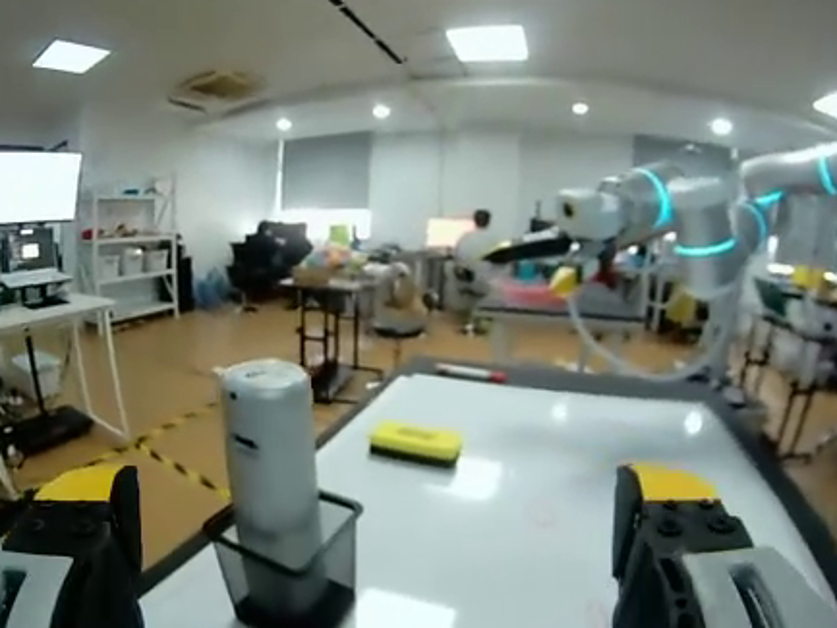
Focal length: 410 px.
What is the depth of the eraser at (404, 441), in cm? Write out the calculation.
Actual span ≈ 11.3 cm
Edge pixels: (369, 435), (461, 452)
Span in pixels = sqrt((461 - 369)^2 + (452 - 435)^2) = 94 px
Depth = focal length * actual span / span in pixels = 410 * 11.3 / 94 = 49.3 cm
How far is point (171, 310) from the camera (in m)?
4.665
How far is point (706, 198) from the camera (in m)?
0.443
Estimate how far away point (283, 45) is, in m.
2.928
